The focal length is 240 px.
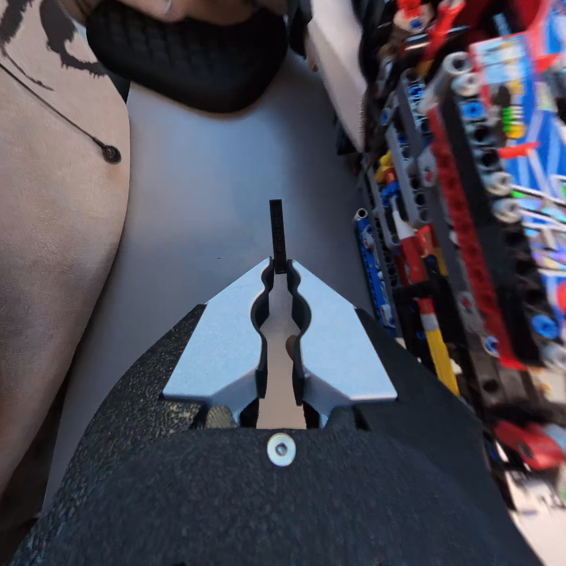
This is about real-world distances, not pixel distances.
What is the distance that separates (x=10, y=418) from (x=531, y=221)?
266mm

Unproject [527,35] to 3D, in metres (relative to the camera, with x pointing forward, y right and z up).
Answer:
(0.071, 0.073, 0.074)

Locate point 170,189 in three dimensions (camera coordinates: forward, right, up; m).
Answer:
(0.208, -0.098, 0.082)

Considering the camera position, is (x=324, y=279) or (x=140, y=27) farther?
(x=140, y=27)

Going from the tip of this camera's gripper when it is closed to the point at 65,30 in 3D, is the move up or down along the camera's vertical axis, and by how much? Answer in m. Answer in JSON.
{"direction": "up", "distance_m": 0.166}

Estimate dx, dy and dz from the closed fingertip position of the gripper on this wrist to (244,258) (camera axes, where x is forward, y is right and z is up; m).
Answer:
(0.043, -0.031, 0.005)

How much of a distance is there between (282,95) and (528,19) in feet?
0.610

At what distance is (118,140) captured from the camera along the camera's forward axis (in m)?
0.199

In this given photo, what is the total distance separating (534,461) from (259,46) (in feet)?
1.025

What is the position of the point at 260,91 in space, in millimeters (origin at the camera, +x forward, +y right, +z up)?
(218, -20, 176)

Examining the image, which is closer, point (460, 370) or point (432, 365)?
point (460, 370)

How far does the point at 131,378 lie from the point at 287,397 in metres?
0.131

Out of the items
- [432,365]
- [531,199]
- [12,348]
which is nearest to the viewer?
[531,199]

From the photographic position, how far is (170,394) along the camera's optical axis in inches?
2.51

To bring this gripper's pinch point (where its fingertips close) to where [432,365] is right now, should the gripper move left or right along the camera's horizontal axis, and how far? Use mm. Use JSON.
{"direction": "right", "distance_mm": 73}

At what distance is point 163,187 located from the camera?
209mm

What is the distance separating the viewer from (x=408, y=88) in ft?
0.322

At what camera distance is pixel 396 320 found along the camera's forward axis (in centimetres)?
14.5

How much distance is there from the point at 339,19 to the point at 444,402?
6.58 inches

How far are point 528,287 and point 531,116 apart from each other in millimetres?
51

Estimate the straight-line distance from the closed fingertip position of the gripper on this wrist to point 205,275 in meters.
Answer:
0.076

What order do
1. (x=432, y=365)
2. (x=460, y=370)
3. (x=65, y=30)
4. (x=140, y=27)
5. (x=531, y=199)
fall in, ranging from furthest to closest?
(x=140, y=27), (x=65, y=30), (x=432, y=365), (x=460, y=370), (x=531, y=199)

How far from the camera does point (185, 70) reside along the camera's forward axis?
0.207m

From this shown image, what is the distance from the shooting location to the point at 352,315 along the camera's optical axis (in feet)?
0.299

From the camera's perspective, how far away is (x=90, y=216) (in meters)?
0.176

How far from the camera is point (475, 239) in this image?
7.4cm
